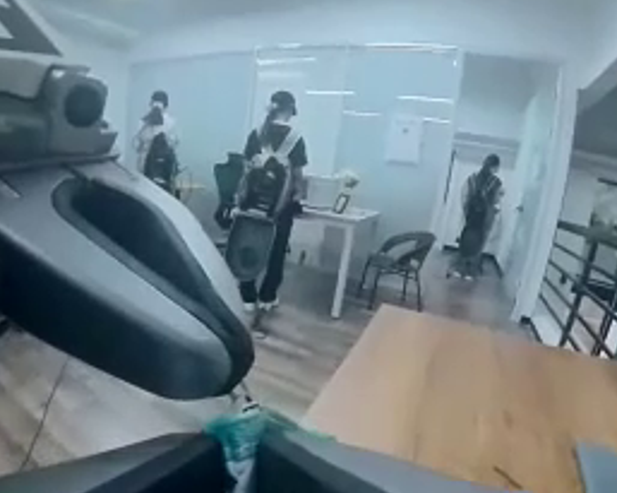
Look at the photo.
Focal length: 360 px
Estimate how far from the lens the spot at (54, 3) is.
About 2940 millimeters
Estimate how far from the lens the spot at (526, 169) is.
About 3520 millimeters
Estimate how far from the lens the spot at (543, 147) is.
About 3003 millimeters
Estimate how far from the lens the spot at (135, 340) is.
About 94 millimeters
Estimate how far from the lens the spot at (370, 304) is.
About 2917 millimeters
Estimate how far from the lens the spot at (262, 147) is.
About 2491 millimeters
